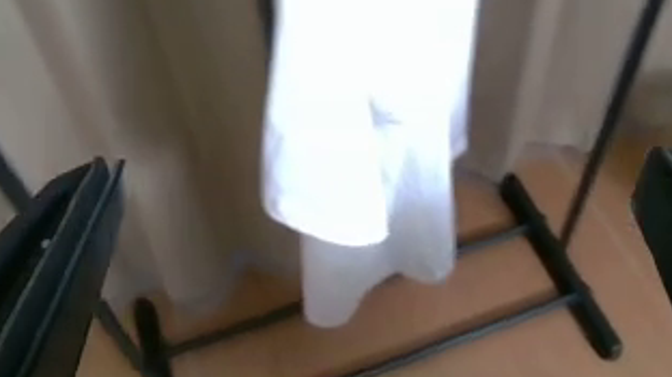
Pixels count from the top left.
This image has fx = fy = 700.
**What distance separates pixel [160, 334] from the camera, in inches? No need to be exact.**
51 in

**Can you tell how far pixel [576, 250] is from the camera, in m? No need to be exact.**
1.36 m

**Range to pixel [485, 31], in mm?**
1089 mm

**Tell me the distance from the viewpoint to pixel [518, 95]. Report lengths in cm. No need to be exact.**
119 cm

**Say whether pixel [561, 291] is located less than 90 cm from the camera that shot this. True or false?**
false

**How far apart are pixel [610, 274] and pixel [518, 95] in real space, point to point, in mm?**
410 mm

